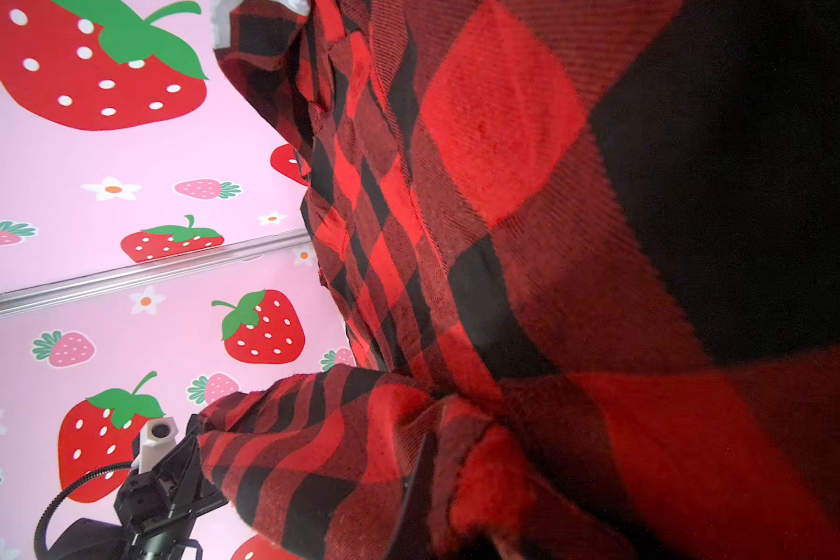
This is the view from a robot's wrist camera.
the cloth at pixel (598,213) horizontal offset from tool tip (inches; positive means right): 1.2
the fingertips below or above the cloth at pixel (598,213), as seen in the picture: below
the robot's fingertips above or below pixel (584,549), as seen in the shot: above
